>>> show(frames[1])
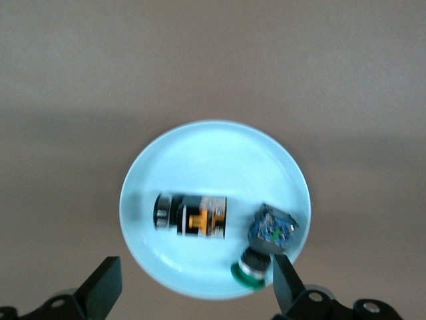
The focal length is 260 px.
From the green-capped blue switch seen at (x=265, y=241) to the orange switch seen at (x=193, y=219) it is 0.072m.
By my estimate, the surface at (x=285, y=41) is 0.229m from the camera.
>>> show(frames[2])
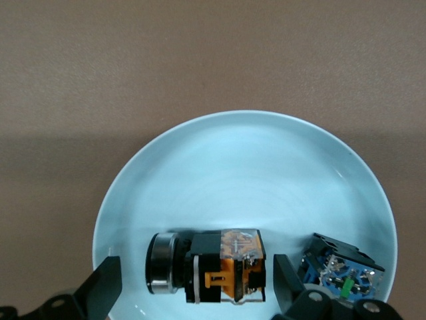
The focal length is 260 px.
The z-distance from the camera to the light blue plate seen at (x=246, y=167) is 0.164m.
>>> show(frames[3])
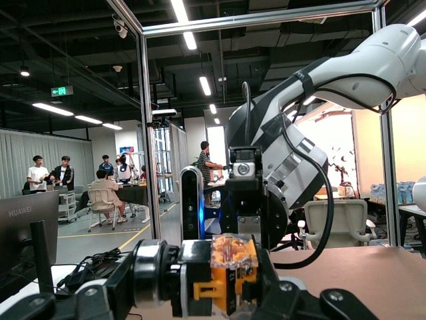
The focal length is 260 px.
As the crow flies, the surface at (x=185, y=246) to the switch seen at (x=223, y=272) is 0.027m.
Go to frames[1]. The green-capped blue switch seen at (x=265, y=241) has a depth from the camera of 0.243m.
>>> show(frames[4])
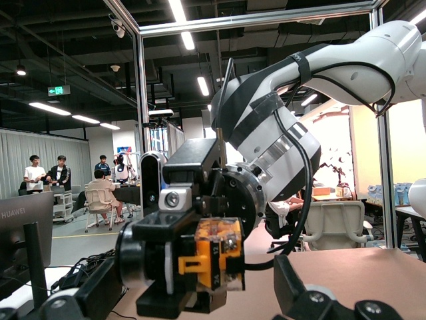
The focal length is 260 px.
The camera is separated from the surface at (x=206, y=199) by 0.172m.
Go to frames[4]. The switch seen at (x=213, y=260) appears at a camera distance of 0.128m.
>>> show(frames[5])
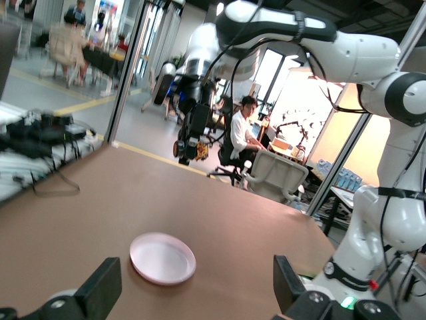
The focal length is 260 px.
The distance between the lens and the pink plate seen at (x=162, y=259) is 0.724m.
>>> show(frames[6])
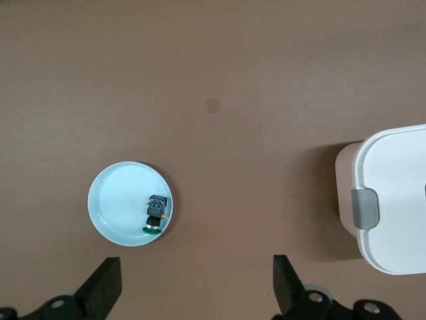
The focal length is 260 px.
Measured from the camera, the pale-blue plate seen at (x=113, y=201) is 0.568m away.
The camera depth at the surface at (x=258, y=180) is 0.558m.
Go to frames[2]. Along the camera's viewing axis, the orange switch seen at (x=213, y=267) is 0.138m out.
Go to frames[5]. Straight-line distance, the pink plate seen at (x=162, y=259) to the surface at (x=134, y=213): 0.230m.
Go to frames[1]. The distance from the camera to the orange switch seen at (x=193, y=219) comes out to 0.232m.
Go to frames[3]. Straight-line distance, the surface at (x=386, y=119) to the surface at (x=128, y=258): 1.457m.
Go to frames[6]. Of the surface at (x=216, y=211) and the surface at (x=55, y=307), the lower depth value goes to the surface at (x=55, y=307).
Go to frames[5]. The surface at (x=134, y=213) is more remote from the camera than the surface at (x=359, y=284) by 0.160m.
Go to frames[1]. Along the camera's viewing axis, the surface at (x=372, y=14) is 0.223m out.
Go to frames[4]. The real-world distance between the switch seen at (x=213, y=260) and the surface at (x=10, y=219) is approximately 0.982m.
